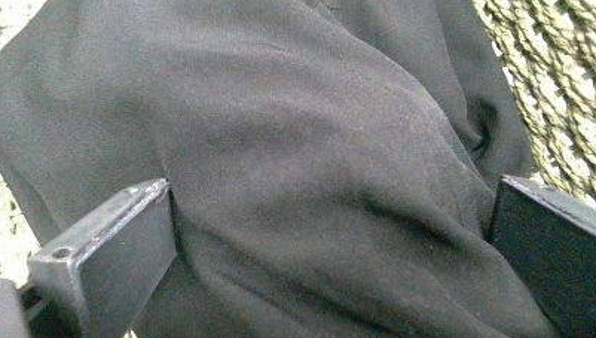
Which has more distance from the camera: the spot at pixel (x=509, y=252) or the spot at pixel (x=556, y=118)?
spot at pixel (x=556, y=118)

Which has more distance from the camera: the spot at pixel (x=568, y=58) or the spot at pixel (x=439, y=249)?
spot at pixel (x=568, y=58)

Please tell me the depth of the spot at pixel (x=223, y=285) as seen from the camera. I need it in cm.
8.2

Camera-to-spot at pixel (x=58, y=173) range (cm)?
9.4

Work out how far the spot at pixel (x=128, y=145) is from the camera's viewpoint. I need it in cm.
9.1

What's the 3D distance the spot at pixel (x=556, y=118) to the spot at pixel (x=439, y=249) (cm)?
8.4

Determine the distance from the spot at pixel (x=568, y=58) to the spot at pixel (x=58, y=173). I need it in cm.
17.5

